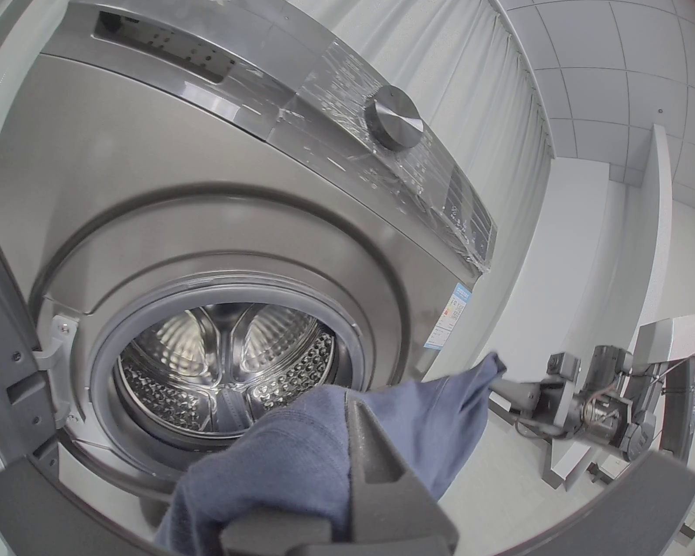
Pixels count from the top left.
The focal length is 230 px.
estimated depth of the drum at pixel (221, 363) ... 47 cm
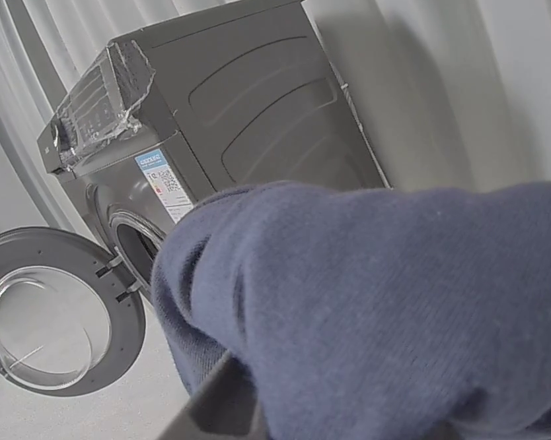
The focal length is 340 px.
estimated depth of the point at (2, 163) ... 351 cm
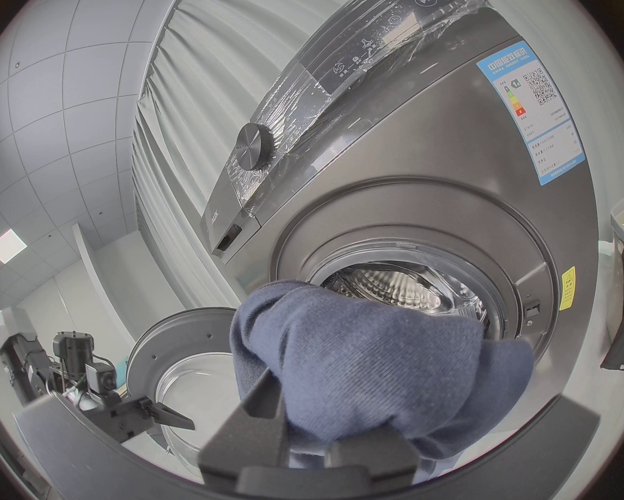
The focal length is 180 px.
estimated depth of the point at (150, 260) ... 306 cm
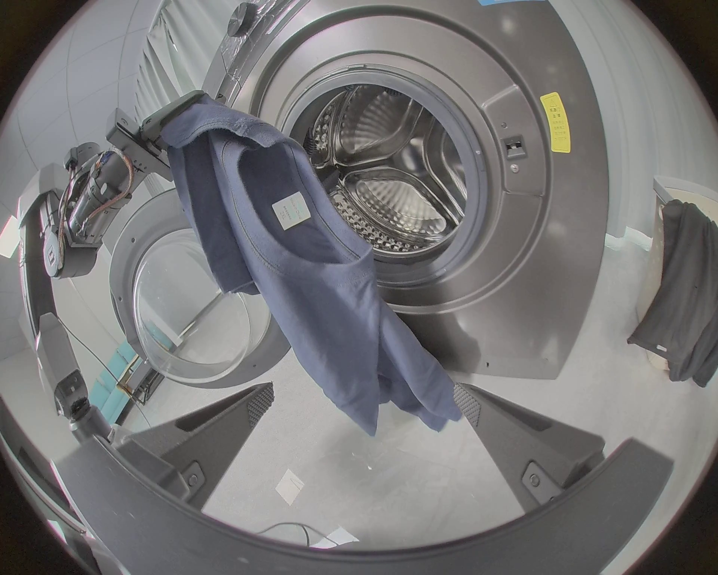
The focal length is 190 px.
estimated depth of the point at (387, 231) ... 59 cm
